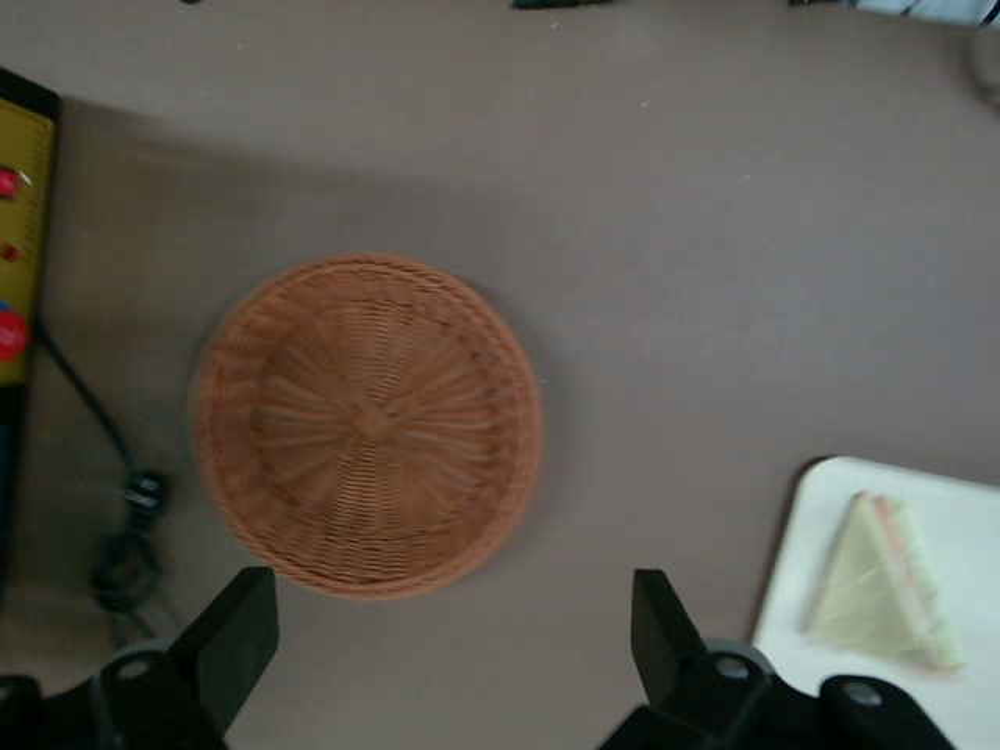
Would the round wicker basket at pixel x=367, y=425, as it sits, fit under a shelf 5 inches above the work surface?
yes
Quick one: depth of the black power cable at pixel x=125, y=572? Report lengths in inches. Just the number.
22.7
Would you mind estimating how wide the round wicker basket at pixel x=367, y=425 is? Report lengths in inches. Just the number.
11.5
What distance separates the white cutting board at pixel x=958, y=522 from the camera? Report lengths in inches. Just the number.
21.9
